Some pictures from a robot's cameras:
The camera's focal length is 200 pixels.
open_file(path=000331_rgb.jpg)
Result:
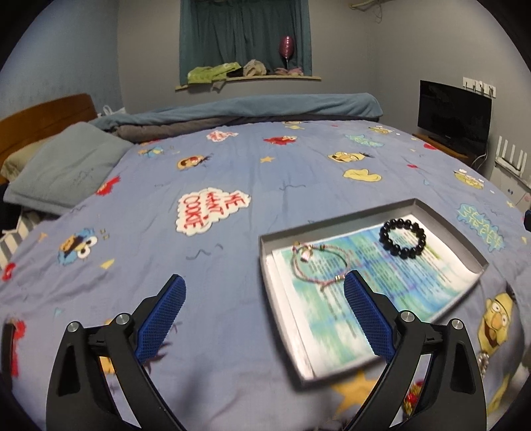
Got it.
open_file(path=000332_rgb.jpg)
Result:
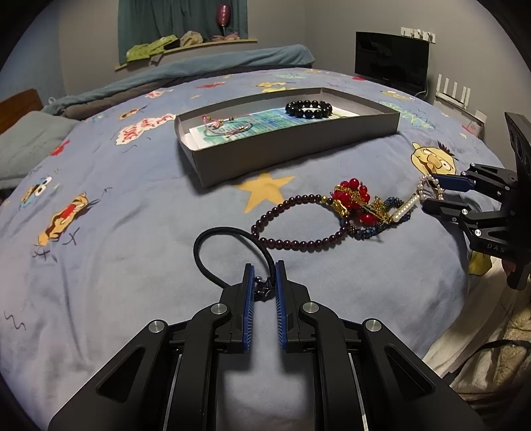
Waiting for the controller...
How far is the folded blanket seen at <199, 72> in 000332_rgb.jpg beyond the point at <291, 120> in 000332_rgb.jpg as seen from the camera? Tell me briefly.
Around 0.63 metres deeper.
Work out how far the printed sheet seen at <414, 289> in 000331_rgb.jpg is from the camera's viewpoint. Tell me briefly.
0.20 metres.
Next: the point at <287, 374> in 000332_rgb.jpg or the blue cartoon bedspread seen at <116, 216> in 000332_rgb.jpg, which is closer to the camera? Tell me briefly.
The point at <287, 374> in 000332_rgb.jpg is closer to the camera.
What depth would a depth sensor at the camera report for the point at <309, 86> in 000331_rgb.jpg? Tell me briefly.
About 1.94 metres.
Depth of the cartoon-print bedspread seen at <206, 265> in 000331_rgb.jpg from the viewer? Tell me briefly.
Its depth is about 0.27 metres.
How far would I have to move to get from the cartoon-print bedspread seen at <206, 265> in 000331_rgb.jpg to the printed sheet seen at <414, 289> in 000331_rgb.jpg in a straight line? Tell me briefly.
Around 0.28 metres.
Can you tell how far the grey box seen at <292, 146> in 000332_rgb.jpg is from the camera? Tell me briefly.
It's 0.18 metres away.
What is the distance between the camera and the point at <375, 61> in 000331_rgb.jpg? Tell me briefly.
The depth is 1.61 metres.
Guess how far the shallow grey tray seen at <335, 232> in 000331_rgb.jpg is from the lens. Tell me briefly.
About 0.29 metres from the camera.
